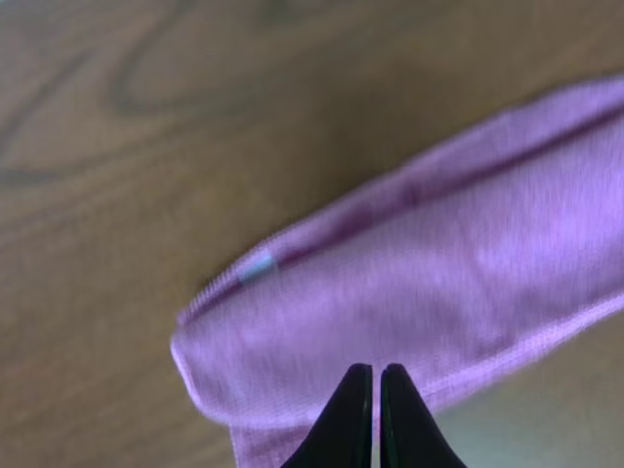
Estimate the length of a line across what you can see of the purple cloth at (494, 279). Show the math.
Actual size ≈ 11.8 cm
Edge pixels: (433, 148), (532, 360)
Size in pixels = √((532 - 433)² + (360 - 148)²) = 234 px
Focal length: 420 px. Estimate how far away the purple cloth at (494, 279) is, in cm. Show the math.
Distance from the camera = focal length × actual size / size in pixels = 420 × 11.8 / 234 = 21.2 cm
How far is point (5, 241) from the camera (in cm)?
23.9
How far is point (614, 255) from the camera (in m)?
0.198
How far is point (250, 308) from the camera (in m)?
0.195
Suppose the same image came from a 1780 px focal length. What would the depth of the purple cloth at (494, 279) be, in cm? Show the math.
Distance from the camera = focal length × actual size / size in pixels = 1780 × 11.8 / 234 = 89.8 cm
